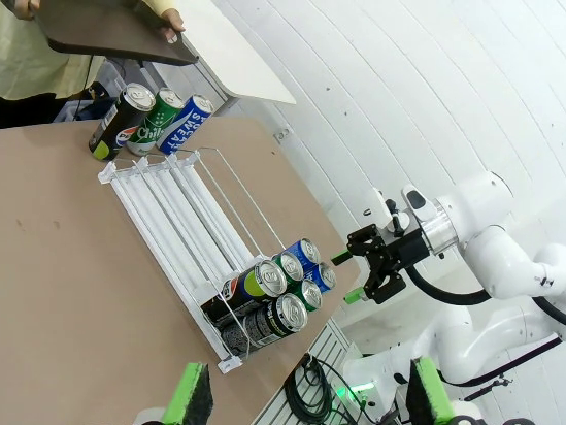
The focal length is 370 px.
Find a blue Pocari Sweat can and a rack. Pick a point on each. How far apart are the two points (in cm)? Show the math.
Blue Pocari Sweat can: pixel (303, 248), depth ≈ 62.6 cm
Rack: pixel (203, 244), depth ≈ 66.0 cm
Gap in the image plane ≈ 17.3 cm
Depth gap = 66.0 − 62.6 = 3.4 cm
Total distance = √(gap in the image plane² + depth gap²) = √(17.3² + 3.4²) = 17.6 cm
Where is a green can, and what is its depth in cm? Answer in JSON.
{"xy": [168, 105], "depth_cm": 56.7}
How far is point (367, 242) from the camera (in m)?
0.64
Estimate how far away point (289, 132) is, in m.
2.16
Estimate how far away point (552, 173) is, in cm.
147.1
